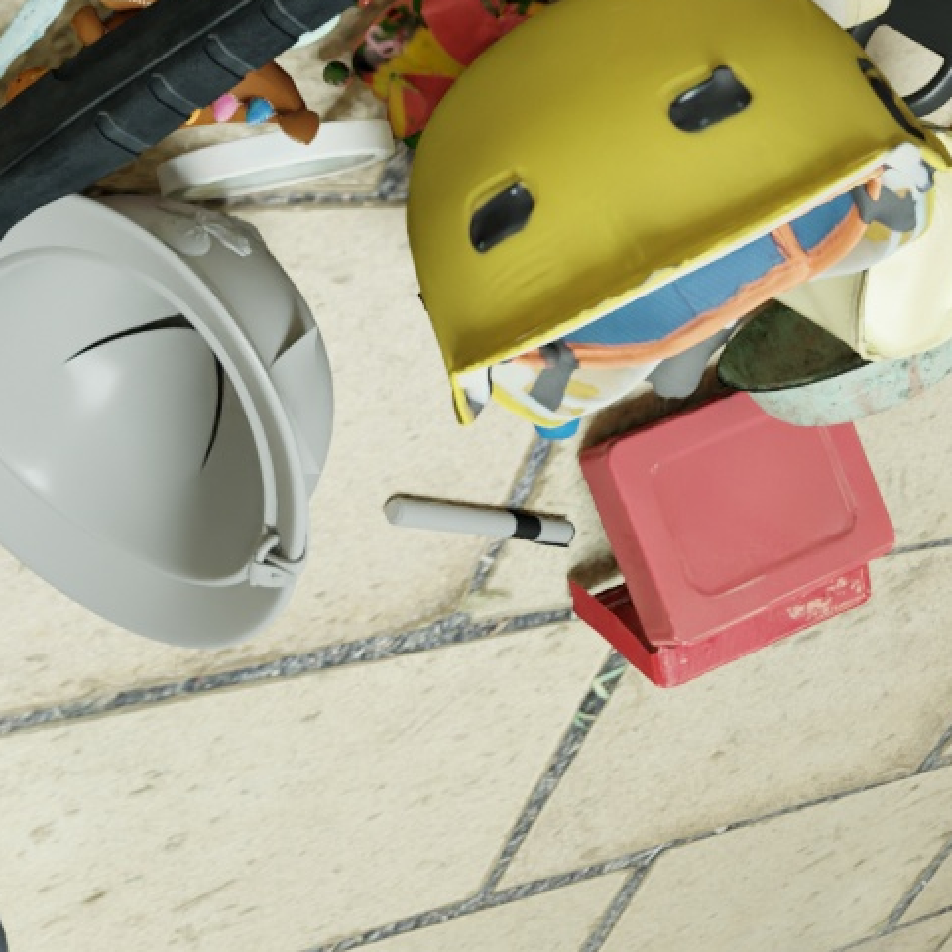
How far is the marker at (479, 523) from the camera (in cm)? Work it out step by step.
Edges: (382, 506), (576, 533)
Physical size across the line of sight ≈ 10.9 cm
Apparent size = sqrt((576 - 382)^2 + (533 - 506)^2) = 196 px
Focal length ≈ 1820 px
Depth = focal length * physical size / apparent size = 1820 * 10.9 / 196 = 101.2 cm
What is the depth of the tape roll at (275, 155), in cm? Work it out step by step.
Edges: (158, 185), (391, 135)
Physical size across the line of sight ≈ 9.3 cm
Apparent size = sqrt((391 - 158)^2 + (185 - 135)^2) = 238 px
Depth = focal length * physical size / apparent size = 1820 * 9.3 / 238 = 71.1 cm
